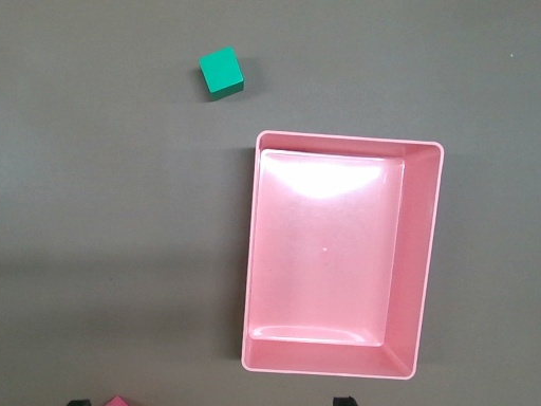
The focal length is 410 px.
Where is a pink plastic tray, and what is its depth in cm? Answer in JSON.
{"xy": [344, 206], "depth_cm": 63.2}
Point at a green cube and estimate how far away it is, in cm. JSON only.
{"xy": [220, 68], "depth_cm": 55.9}
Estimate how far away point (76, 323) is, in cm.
66.5
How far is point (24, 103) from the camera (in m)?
0.615
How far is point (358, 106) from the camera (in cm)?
61.1
